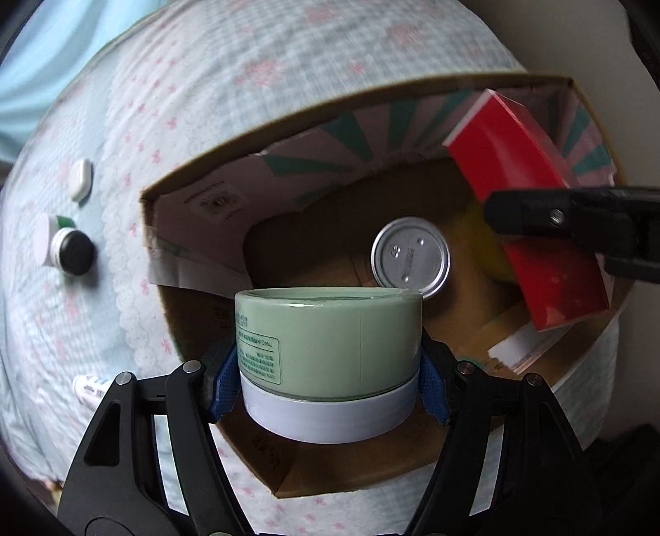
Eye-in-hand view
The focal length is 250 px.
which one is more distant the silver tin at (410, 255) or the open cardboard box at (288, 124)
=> the silver tin
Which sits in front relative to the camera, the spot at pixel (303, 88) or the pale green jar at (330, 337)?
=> the pale green jar at (330, 337)
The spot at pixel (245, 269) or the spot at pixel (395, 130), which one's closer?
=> the spot at pixel (395, 130)
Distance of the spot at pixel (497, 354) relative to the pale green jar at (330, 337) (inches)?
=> 5.2 inches
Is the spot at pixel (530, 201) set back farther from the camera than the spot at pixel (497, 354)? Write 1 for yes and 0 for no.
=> 0
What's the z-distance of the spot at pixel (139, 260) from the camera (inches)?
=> 7.9 inches
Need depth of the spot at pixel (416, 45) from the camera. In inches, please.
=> 8.0 inches
